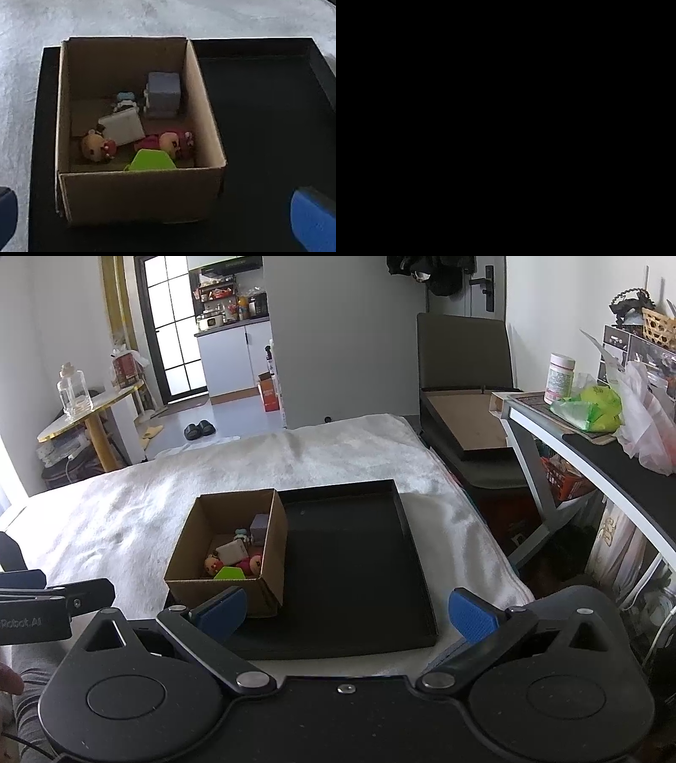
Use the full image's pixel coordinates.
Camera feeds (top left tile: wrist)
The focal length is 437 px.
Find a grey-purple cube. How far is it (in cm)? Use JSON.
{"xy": [163, 93], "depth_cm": 47.6}
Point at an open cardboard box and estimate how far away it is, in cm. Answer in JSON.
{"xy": [138, 195], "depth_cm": 35.9}
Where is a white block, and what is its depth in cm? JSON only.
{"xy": [122, 128], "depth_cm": 45.2}
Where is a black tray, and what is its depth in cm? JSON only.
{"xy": [283, 165], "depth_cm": 47.0}
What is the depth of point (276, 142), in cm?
49.4
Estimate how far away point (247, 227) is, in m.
0.410
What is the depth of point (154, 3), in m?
0.737
